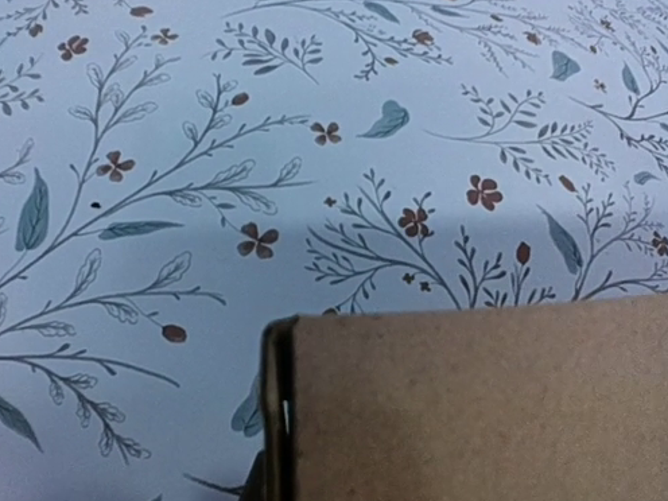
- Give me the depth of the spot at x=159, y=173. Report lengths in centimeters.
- Approximately 15.9 cm.
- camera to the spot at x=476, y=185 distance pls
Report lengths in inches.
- That's 7.1 in.
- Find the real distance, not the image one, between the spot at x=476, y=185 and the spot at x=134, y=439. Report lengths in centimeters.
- Best guess: 15.7 cm.
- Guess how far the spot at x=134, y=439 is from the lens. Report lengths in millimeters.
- The depth is 121 mm.
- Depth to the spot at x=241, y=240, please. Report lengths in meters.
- Its depth is about 0.154 m.
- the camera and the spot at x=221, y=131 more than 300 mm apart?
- no
